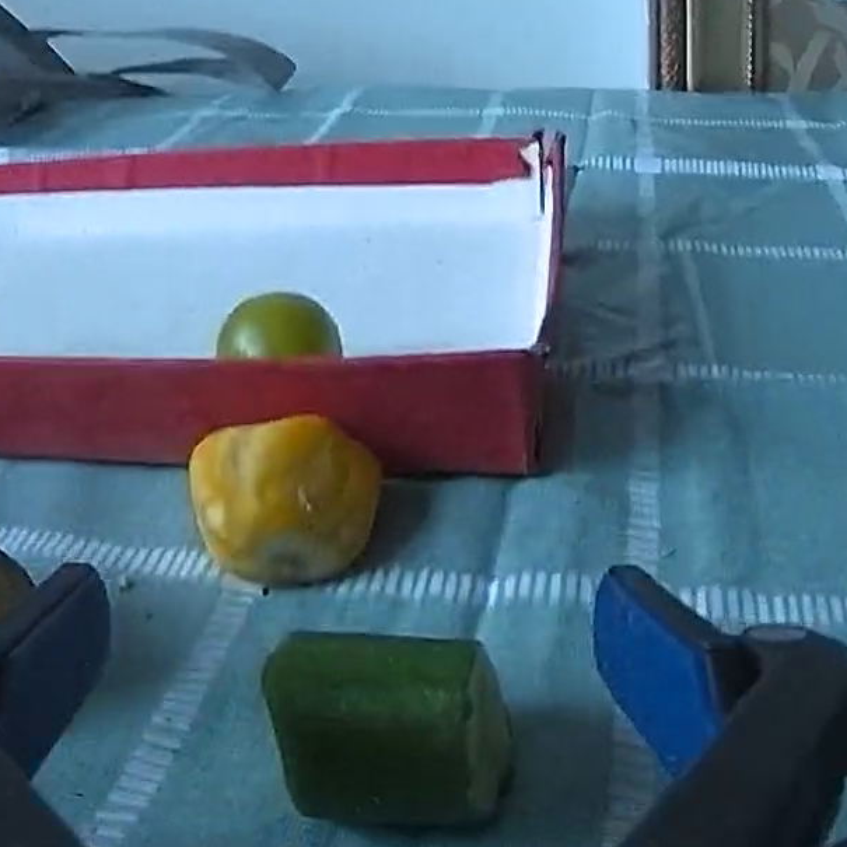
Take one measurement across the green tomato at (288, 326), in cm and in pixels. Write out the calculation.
Real span ~ 3.0 cm
Edges: (223, 326), (335, 326)
Apparent span = 335 - 223 = 112 px
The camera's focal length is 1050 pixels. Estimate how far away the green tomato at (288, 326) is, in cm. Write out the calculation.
Depth = focal length * real span / apparent span = 1050 * 3.0 / 112 = 28.1 cm
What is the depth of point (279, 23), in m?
0.820
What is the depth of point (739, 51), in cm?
66.6
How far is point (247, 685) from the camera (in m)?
0.199
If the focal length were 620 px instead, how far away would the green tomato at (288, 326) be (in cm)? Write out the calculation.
Depth = focal length * real span / apparent span = 620 * 3.0 / 112 = 16.6 cm
